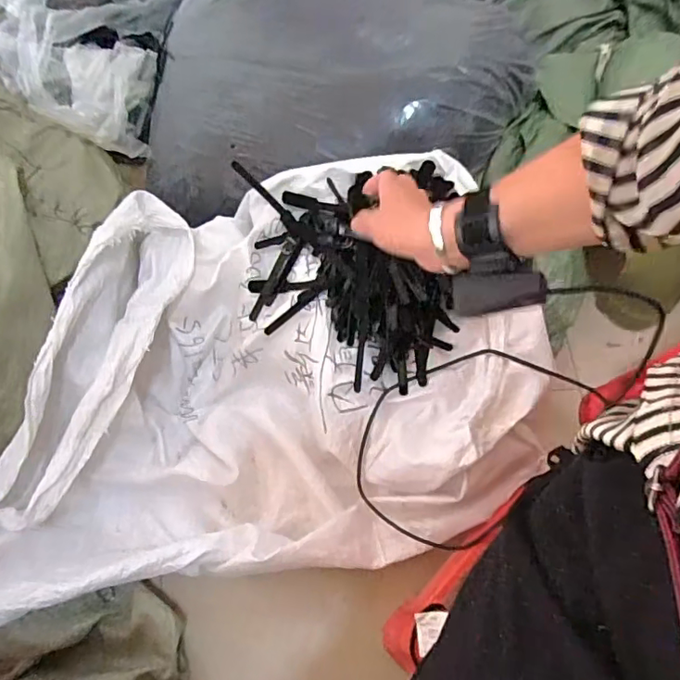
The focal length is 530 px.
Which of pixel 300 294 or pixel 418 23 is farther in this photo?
pixel 418 23

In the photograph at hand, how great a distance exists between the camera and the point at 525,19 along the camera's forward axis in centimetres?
93.0

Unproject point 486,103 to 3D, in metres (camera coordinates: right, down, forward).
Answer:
(0.205, -0.332, 0.774)

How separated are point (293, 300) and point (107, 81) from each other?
491mm

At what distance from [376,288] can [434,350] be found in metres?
0.10

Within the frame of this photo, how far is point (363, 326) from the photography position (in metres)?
0.65

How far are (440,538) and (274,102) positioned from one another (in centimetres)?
64.7

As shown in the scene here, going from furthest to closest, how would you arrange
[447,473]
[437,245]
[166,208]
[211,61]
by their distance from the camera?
[211,61]
[166,208]
[447,473]
[437,245]

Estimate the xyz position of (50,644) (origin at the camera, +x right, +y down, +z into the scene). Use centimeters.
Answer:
(-33.3, 35.1, 57.5)

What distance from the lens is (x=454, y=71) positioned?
2.472 feet

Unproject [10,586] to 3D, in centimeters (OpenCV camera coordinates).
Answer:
(-35.4, 26.6, 53.7)

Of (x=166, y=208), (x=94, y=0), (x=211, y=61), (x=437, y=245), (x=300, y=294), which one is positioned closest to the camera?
(x=437, y=245)

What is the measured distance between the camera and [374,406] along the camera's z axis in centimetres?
64.7

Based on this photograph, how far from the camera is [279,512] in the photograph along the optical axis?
671 millimetres

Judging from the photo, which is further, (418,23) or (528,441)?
(418,23)

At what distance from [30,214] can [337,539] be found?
52.6 centimetres

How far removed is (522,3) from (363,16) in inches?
11.04

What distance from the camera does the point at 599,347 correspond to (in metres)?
0.80

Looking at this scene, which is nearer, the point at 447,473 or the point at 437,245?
the point at 437,245

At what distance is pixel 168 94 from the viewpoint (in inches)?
33.73

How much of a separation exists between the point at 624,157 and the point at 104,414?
56.2 centimetres

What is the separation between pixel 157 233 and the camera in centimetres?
70.8

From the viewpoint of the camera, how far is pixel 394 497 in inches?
25.04
